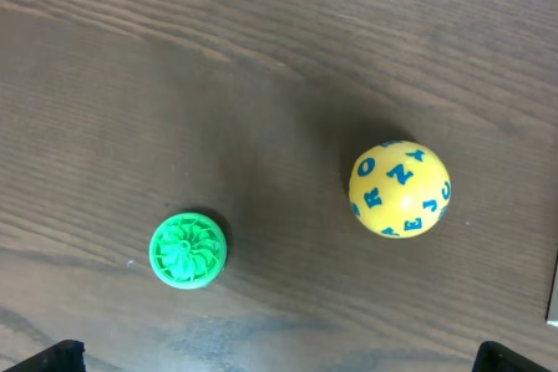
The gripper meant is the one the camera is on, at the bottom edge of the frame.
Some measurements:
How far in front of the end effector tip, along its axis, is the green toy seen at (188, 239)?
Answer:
approximately 16.7cm
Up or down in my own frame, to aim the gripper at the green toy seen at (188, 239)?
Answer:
down
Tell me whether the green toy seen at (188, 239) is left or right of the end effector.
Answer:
left
